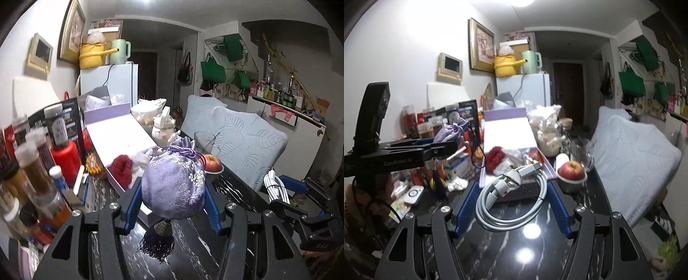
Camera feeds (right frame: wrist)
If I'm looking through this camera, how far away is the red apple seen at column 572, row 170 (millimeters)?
Around 334 millimeters.
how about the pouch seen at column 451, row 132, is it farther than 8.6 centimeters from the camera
Yes.
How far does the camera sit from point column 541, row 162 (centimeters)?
Around 47.0 centimeters.
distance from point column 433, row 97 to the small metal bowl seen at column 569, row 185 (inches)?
Around 28.6 inches.
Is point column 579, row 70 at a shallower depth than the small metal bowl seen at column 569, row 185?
No.
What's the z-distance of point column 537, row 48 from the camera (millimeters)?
Around 1716 millimeters.
